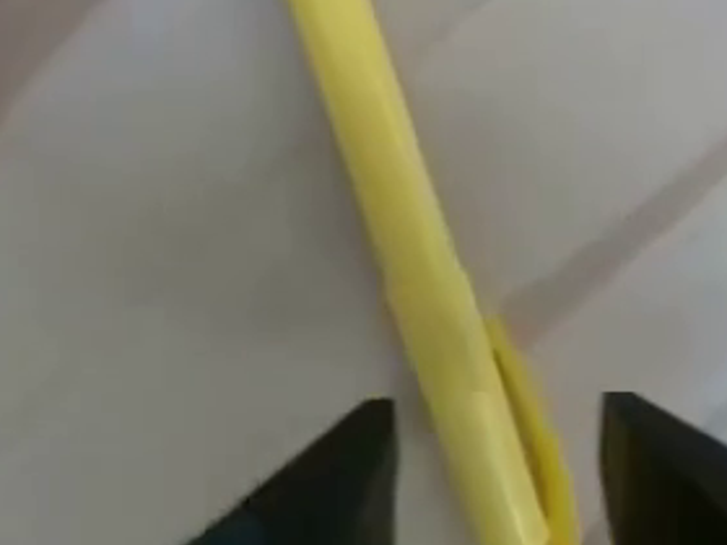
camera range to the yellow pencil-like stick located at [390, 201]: 113 millimetres.
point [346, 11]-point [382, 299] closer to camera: Point [346, 11].
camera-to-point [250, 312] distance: 125 millimetres.
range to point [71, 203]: 117 millimetres.
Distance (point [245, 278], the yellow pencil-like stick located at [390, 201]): 26 millimetres.
